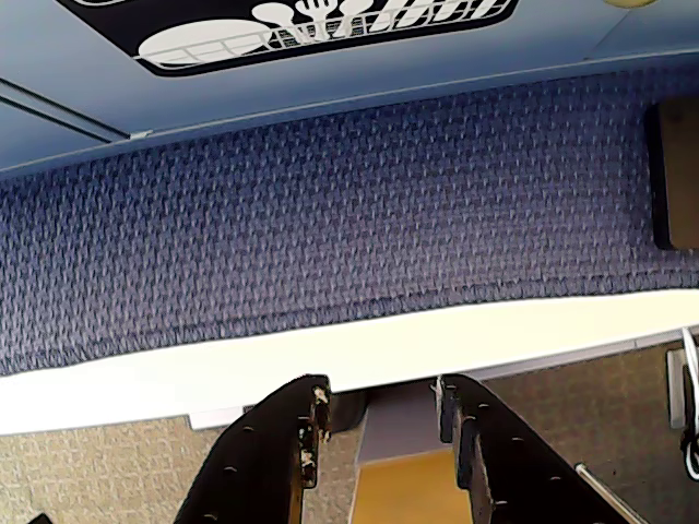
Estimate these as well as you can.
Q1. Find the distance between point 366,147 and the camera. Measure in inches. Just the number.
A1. 10.8

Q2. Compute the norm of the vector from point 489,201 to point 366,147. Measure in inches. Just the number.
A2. 2.0

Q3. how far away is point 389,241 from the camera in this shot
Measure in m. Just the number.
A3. 0.278

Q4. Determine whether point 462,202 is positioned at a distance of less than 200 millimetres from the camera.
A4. No.

